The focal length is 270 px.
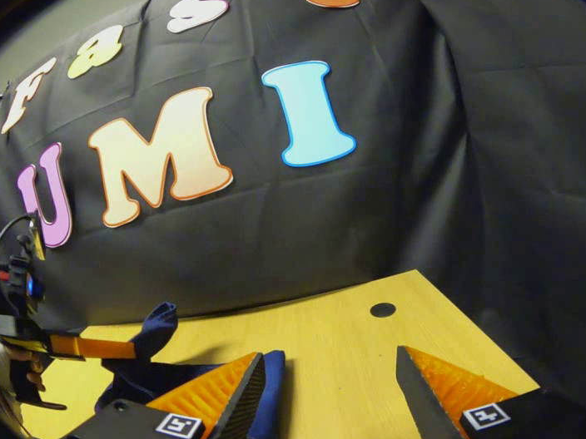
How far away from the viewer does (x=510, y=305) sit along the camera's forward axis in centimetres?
56.3

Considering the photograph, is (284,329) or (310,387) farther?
(284,329)

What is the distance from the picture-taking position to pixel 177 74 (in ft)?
1.84

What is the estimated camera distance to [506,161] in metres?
0.51

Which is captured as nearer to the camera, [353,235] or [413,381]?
[413,381]

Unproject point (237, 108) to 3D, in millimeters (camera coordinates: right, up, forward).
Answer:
(-140, 306, 585)

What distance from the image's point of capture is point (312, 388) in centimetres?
34.9

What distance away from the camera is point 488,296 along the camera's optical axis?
0.66 m

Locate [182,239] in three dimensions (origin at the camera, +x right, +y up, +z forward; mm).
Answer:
(-278, -53, 623)

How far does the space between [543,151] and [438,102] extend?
32.4 cm

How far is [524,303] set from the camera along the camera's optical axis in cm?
50.7

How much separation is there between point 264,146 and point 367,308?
0.48 metres

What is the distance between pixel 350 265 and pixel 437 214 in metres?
0.29

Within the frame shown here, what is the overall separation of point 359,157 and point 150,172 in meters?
0.51

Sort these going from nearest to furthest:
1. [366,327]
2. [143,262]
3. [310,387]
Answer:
[310,387] → [366,327] → [143,262]

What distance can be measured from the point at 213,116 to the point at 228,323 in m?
0.59

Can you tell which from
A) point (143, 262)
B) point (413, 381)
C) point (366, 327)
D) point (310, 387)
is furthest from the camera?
point (143, 262)

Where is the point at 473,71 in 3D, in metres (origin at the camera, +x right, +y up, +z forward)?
(0.474, 0.493, 0.500)

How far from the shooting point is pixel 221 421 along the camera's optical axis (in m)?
0.07

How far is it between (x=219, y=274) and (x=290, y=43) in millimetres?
717

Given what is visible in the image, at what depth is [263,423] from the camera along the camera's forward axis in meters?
0.25

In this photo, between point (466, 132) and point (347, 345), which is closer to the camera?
point (347, 345)

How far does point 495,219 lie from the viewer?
0.60 m
